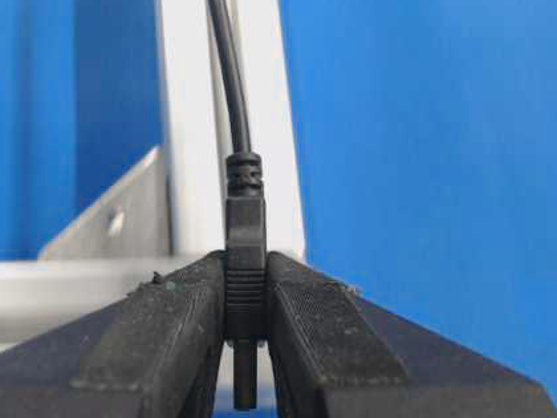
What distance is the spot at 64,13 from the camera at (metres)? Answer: 0.241 m
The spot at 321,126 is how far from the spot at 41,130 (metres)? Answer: 0.078 m
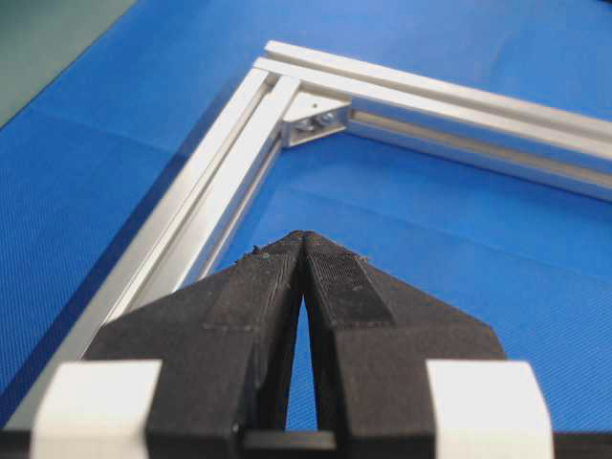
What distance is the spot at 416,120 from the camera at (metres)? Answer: 0.327 m
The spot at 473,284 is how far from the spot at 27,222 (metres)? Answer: 0.212 m
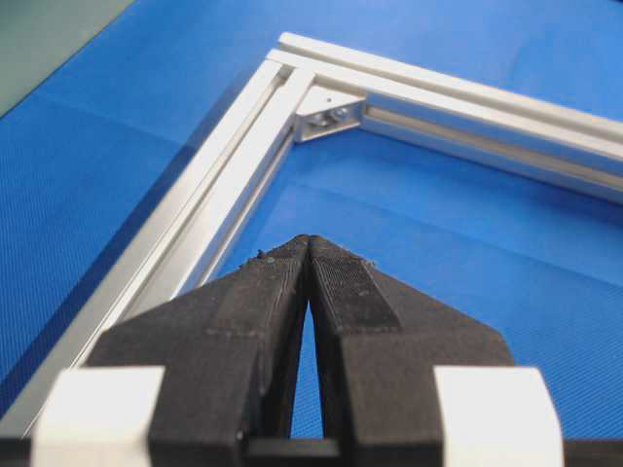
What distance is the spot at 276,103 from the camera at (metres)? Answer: 0.310 m
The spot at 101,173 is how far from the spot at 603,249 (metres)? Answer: 0.246 m
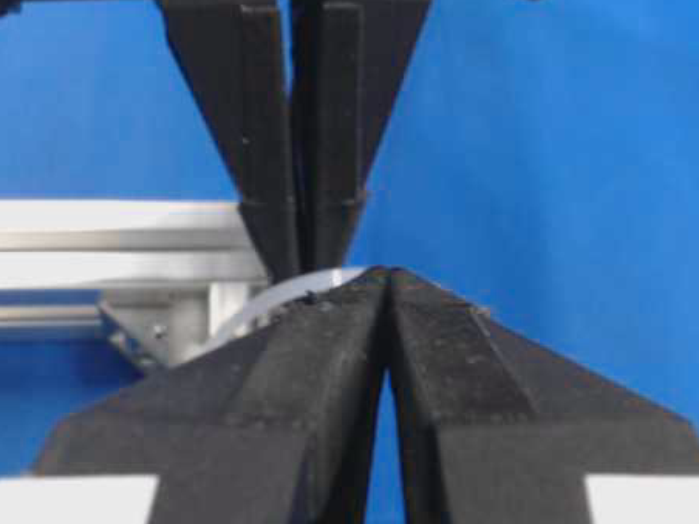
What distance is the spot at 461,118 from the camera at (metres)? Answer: 0.352 m
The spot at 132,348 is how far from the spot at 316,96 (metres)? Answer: 0.099 m
